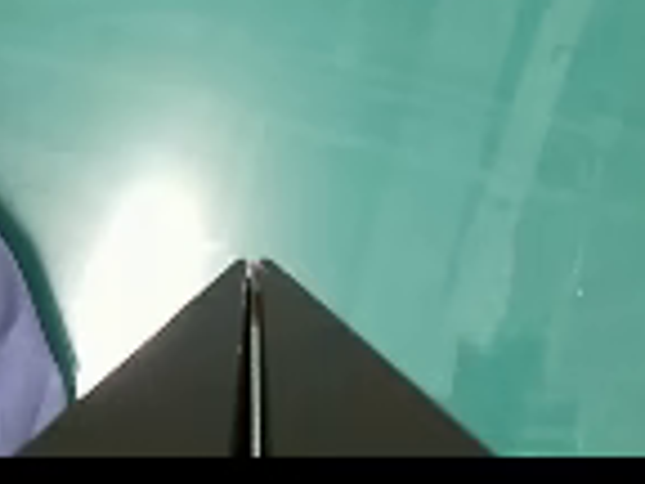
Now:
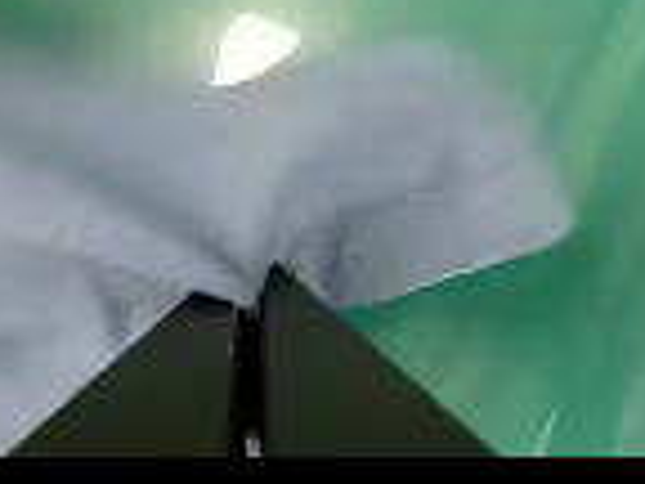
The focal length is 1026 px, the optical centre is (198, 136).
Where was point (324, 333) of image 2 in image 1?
on the gripper
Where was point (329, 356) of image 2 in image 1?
on the gripper
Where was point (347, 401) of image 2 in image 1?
on the gripper
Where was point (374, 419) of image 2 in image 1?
on the gripper
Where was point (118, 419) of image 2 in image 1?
on the gripper
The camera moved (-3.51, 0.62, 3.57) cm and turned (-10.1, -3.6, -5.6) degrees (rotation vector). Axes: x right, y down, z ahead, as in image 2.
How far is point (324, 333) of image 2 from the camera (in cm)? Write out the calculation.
In image 1: it moves with the camera, so can't triangulate
Estimated depth ≈ 13.7 cm
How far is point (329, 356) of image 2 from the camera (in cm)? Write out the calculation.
In image 1: it moves with the camera, so can't triangulate
Estimated depth ≈ 12.8 cm
